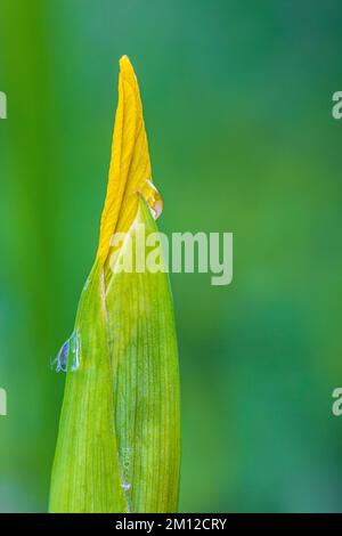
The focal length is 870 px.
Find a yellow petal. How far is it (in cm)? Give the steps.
Pixel: (124, 161)
Edges: (104, 261), (129, 61)
Apparent size = √((129 − 104)² + (261 − 61)²) = 202 px
Actual size ≈ 2.4 cm
Depth = focal length × actual size / apparent size = 870 × 2.4 / 202 = 10.3 cm
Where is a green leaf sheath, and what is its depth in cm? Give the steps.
Pixel: (121, 397)
Edges: (112, 511), (141, 199)
Apparent size = √((141 − 112)² + (511 − 199)²) = 313 px
Actual size ≈ 3.9 cm
Depth = focal length × actual size / apparent size = 870 × 3.9 / 313 = 10.8 cm
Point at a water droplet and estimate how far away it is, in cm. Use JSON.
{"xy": [68, 354], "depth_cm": 10.9}
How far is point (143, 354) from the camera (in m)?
0.11
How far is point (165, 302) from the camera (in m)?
0.11
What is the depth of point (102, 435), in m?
0.11
